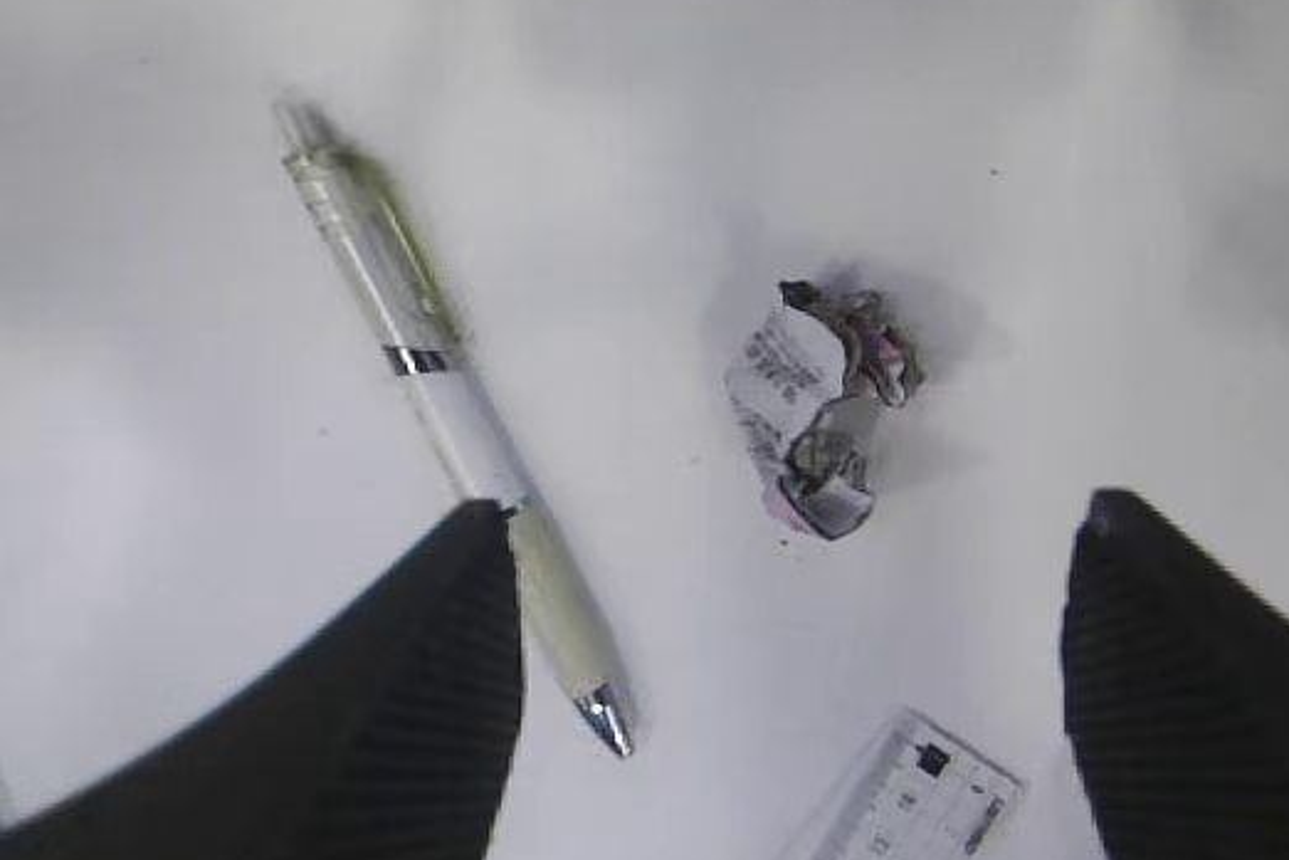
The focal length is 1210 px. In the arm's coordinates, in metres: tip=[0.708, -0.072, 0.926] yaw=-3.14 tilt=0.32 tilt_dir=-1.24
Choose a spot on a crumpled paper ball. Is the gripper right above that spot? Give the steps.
Crumpled paper ball: at (825, 401)
Where the gripper would land: (831, 345)
Gap right in the picture ≈ -0.001 m
Gap up in the picture ≈ -0.011 m
Picture right, in the arm's axes = (cos(yaw), sin(yaw)) = (cos(-3.14), sin(-3.14)) = (-1.000, -0.002)
Picture up, in the arm's axes = (-sin(yaw), cos(yaw)) = (0.002, -1.000)
Move = gap right × picture right + gap up × picture up = -0.001 × (-1.000, -0.002) + (-0.011) × (0.002, -1.000) = (0.001, 0.011) m
Target = tip + move = (0.708, -0.072) + (0.001, 0.011) = (0.709, -0.061) m
Length of the move = √(0.001² + 0.011²) = 0.011 m
Lined up (within 0.02 m)? 0.011 < 0.02, so yes
